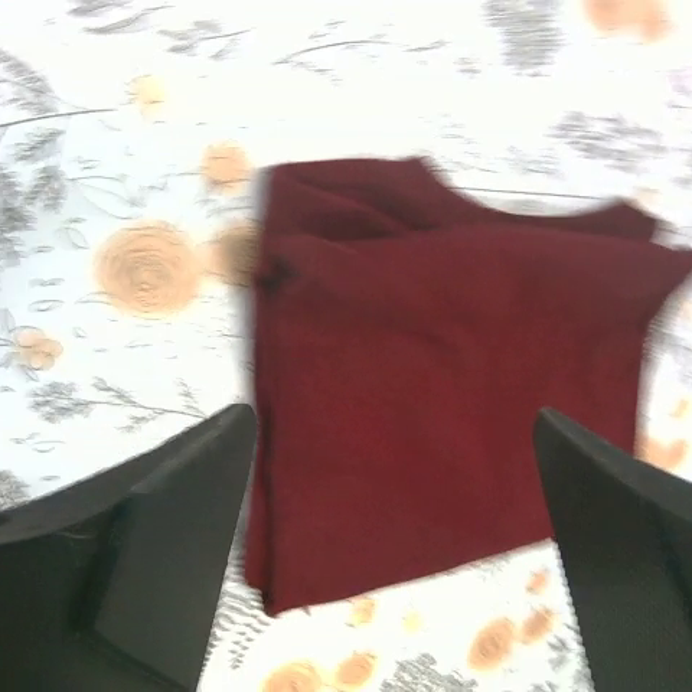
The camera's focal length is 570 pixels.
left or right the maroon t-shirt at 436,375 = right
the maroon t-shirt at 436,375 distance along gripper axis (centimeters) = 8.9
